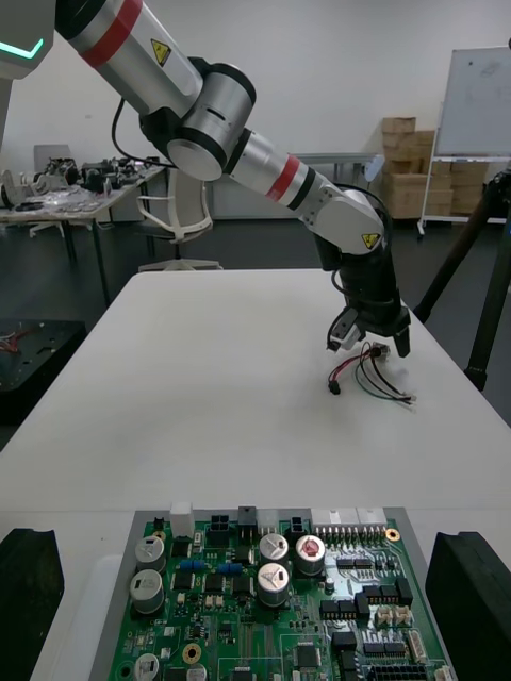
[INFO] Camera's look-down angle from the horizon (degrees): 27
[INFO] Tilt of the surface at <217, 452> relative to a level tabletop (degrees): 0
